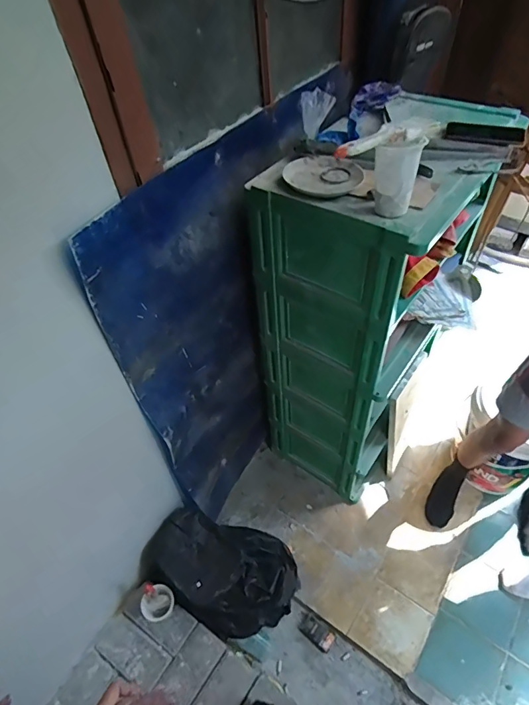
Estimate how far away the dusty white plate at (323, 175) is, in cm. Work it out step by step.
Edge pixels: (282, 171), (362, 182)
Actual span: about 16.2 cm
Span in the image = sqrt((362 - 282)^2 + (182 - 171)^2) = 81 px
Focal length: about 420 px
Depth = focal length * actual span / span in the image = 420 * 16.2 / 81 = 84.0 cm
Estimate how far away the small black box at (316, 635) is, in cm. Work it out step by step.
Edge pixels: (302, 617), (332, 646)
Actual span: about 12.7 cm
Span in the image = sqrt((332 - 302)^2 + (646 - 617)^2) = 42 px
Depth = focal length * actual span / span in the image = 420 * 12.7 / 42 = 127.0 cm
